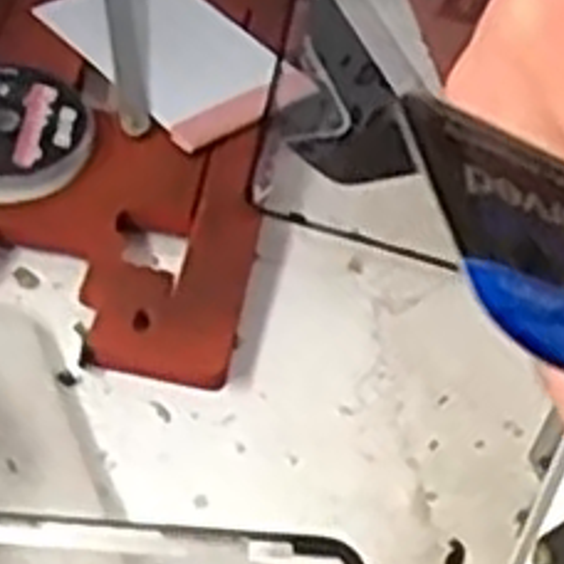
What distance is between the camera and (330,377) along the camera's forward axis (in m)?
0.367

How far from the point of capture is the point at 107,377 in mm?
356

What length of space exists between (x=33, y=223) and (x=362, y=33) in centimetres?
14.6

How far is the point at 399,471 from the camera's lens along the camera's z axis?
0.349m

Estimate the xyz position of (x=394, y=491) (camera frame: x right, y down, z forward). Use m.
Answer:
(0.027, 0.050, 0.346)

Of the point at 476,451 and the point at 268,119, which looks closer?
the point at 476,451

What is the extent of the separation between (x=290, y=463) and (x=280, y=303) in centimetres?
5.3

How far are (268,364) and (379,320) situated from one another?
0.035 meters

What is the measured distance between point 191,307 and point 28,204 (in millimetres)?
54

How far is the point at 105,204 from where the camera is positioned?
1.259ft

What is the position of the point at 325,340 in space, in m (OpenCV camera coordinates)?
(0.011, 0.015, 0.376)

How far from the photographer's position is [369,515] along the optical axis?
0.340 metres

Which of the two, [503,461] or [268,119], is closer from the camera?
[503,461]

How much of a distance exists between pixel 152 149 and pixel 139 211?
21mm

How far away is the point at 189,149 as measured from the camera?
1.306ft

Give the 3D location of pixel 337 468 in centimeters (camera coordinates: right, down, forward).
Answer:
(1.3, 4.5, 34.8)

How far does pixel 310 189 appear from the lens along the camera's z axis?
41.2 centimetres

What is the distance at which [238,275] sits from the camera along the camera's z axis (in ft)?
1.248

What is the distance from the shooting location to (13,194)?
0.379 meters
